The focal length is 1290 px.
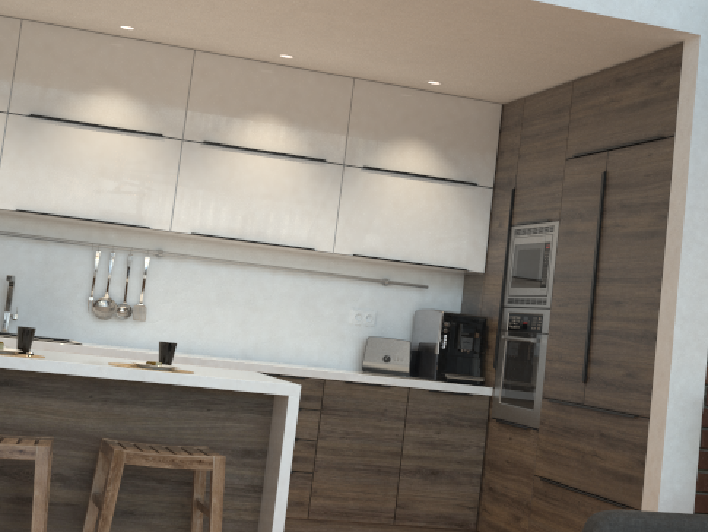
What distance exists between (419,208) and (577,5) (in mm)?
2191

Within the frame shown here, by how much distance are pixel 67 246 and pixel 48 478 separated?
255 cm

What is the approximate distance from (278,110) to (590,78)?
1677mm

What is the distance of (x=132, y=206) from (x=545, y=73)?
2.17m

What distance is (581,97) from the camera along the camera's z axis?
615 centimetres

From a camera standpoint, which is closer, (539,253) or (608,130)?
(608,130)

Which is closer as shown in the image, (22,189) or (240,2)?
(240,2)

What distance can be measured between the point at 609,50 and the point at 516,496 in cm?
221

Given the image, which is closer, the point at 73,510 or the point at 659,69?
the point at 73,510

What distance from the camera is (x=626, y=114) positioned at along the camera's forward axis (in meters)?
5.67

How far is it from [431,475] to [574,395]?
45.1 inches

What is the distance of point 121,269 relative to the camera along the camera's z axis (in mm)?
6863

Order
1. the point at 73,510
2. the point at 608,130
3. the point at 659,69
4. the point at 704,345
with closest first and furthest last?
the point at 73,510 < the point at 704,345 < the point at 659,69 < the point at 608,130

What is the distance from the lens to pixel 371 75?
22.2 feet

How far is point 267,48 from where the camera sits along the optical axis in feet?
21.1

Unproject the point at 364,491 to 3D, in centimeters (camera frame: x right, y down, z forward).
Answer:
(5, 113, 659)

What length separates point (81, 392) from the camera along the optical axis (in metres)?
4.66

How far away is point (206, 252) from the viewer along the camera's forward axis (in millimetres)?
6982

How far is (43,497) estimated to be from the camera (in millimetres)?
4126

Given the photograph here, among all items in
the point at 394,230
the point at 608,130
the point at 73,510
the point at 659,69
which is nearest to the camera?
the point at 73,510

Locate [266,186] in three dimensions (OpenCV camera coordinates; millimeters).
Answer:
(-454, -416, 6753)

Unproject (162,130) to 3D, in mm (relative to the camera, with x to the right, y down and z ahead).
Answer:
(-970, -689, 6609)

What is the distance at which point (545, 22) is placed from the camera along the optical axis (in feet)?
17.2
